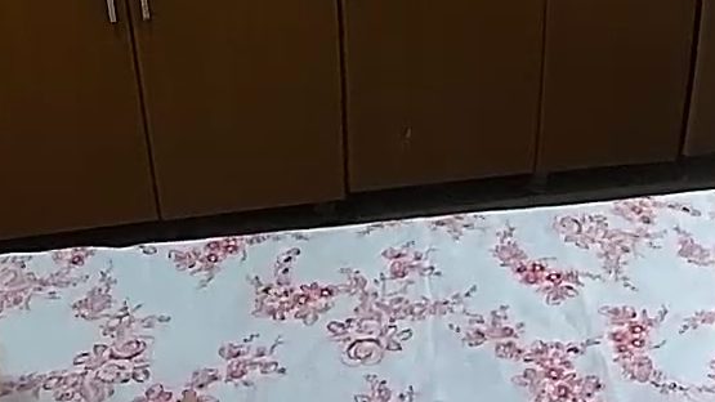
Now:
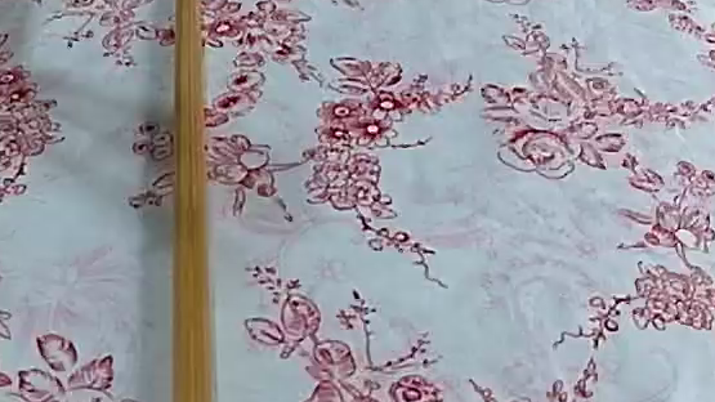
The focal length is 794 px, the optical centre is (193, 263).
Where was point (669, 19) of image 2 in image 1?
[495, 349]
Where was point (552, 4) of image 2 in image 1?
[399, 358]
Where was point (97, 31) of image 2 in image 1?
out of view
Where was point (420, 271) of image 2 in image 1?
out of view
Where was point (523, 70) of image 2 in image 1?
out of view
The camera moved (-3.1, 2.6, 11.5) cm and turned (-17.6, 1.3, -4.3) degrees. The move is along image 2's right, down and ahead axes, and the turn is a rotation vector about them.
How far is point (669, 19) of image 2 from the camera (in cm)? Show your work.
Same point in image 1: (495, 349)
Lens distortion: too large to triangulate
Depth by eye ≈ 22.1 cm
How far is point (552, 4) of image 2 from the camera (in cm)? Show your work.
Same point in image 1: (399, 358)
Lens distortion: too large to triangulate
Depth by eye ≈ 22.4 cm
